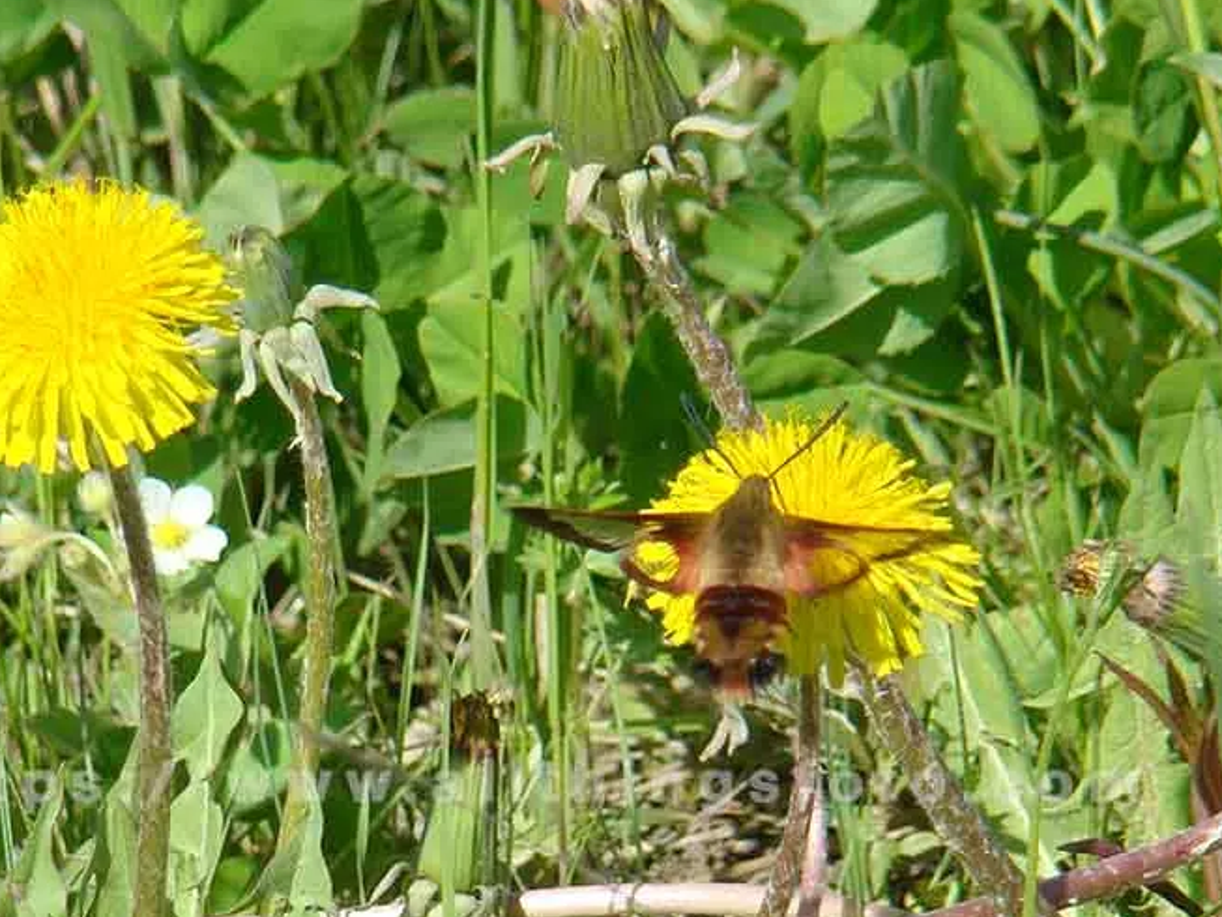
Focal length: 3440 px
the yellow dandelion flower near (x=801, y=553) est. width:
36 mm.
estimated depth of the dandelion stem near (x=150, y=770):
362 mm.
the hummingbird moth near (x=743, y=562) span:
45 mm.
